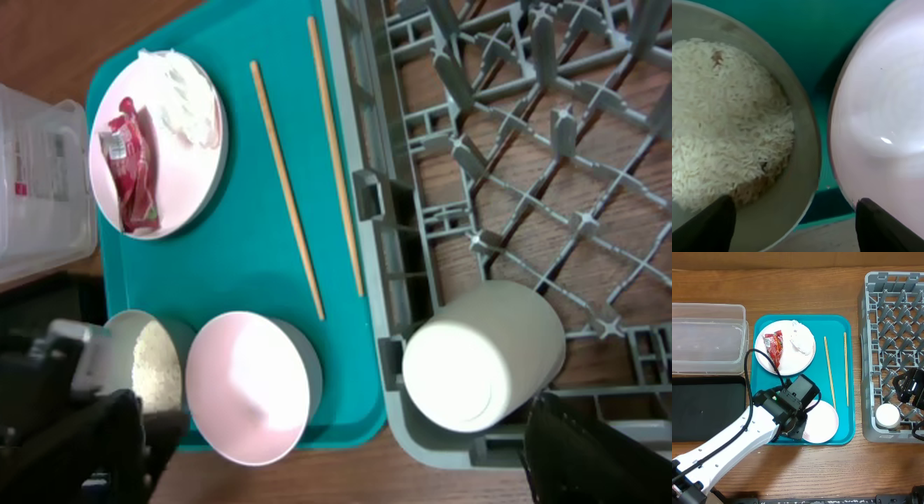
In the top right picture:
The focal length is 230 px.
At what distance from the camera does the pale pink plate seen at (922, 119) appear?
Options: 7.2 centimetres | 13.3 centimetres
13.3 centimetres
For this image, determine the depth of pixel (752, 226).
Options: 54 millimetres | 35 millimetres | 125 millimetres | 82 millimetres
125 millimetres
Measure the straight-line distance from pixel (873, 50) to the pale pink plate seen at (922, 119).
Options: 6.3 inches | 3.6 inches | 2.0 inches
2.0 inches
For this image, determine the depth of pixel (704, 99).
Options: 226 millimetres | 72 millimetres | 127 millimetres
127 millimetres
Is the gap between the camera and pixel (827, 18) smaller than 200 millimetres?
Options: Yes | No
Yes
